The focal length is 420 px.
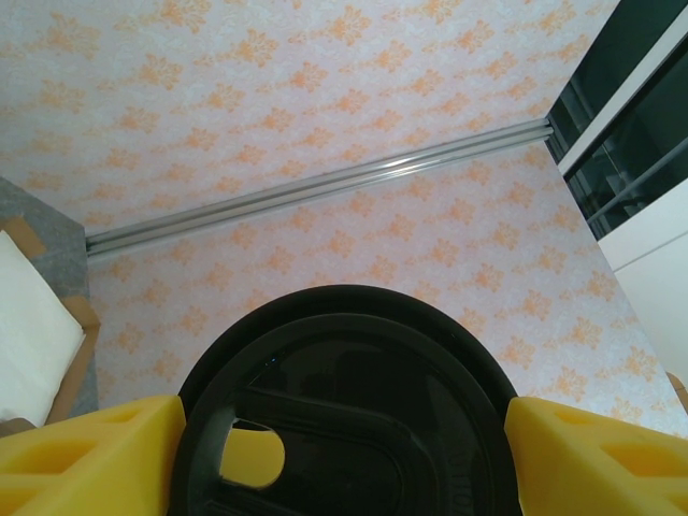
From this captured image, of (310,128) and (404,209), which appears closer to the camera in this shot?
(310,128)

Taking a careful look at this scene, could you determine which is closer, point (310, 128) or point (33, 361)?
point (33, 361)

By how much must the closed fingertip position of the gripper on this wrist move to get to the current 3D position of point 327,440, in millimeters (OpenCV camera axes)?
(-4, 6, 2)

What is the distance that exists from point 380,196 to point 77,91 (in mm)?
532

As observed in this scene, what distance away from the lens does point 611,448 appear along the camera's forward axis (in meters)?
0.07

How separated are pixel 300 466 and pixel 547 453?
52 mm

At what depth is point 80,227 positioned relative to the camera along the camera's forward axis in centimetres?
78.0

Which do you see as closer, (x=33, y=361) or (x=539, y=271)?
(x=33, y=361)

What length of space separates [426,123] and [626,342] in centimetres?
52.5

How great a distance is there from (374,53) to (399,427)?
23.19 inches

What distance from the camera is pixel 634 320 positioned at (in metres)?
0.75

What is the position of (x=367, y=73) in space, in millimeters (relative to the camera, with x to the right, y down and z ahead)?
(41, -271, 617)

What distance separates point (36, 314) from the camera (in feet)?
1.82

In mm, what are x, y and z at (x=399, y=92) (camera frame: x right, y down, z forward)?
(97, -265, 672)

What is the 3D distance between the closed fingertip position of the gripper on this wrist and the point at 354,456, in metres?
0.01

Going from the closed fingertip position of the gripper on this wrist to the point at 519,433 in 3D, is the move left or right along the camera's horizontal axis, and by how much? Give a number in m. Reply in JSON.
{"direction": "right", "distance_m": 0.036}

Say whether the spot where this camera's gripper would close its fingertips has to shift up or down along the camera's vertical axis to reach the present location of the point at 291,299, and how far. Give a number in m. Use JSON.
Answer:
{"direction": "up", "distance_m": 0.025}

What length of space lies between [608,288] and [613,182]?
2082 mm

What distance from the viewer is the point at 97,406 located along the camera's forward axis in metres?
0.69

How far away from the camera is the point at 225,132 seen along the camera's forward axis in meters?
0.66

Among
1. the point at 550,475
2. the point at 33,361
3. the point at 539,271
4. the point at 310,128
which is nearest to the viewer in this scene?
the point at 550,475

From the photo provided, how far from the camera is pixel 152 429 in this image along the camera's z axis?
0.08 m

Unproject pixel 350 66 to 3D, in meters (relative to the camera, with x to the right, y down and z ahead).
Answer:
(0.017, -0.273, 0.596)

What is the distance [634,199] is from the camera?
234.7 cm

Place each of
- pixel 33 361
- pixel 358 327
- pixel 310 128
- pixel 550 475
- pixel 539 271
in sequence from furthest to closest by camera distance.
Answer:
pixel 539 271
pixel 310 128
pixel 33 361
pixel 358 327
pixel 550 475

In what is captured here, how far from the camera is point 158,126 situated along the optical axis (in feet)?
1.99

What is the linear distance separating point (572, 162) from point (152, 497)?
112.21 inches
